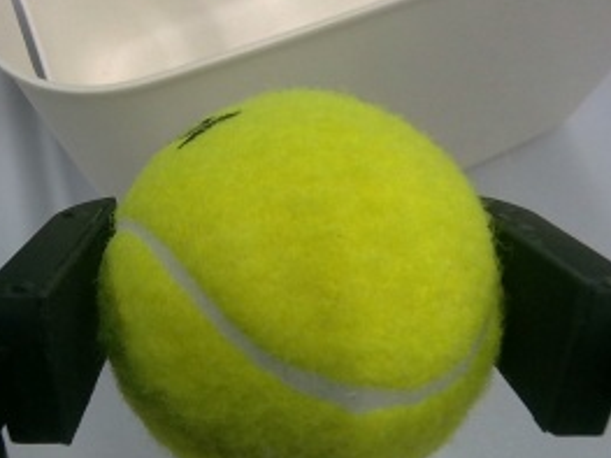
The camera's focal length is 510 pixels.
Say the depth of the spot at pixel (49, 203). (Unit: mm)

About 263 mm from the camera.

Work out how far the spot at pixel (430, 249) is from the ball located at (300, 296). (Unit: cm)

That's roughly 2.0 cm.

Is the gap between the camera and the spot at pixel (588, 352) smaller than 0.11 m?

yes

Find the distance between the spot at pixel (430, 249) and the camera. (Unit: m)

Around 0.073 m.

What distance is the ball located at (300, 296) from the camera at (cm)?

I'd say 6.6 cm.

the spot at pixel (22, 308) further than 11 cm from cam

no

